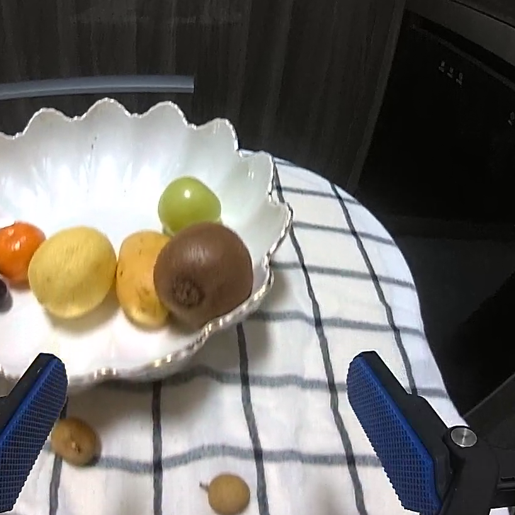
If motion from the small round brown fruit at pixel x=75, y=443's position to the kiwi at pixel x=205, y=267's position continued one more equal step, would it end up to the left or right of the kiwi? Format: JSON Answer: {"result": "right"}
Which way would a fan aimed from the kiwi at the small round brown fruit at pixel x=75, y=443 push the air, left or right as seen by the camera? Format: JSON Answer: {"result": "left"}
